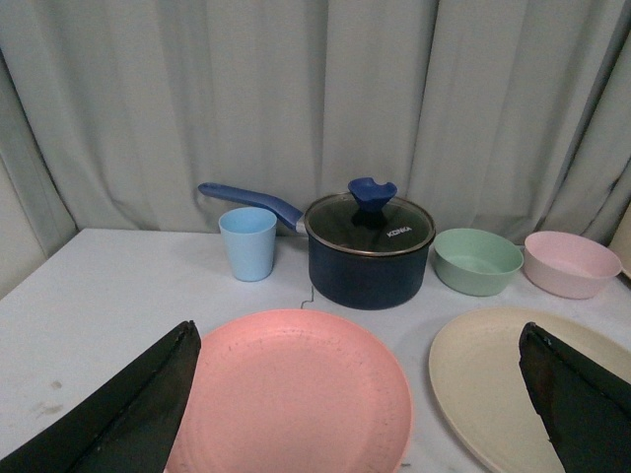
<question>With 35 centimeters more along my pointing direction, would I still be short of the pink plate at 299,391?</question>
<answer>No.</answer>
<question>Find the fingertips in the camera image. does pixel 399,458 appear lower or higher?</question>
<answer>Lower.</answer>
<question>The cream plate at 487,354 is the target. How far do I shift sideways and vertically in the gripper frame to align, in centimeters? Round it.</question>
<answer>18 to the right, 26 down</answer>
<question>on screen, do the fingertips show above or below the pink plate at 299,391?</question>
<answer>Above.</answer>
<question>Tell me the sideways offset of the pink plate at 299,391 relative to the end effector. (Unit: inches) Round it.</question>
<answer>1 to the left</answer>
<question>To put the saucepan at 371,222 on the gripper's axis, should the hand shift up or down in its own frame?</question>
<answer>down</answer>
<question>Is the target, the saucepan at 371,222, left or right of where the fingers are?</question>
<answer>right</answer>
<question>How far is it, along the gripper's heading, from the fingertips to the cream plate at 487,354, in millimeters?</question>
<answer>238</answer>
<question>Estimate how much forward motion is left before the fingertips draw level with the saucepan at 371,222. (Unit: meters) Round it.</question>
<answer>0.38</answer>
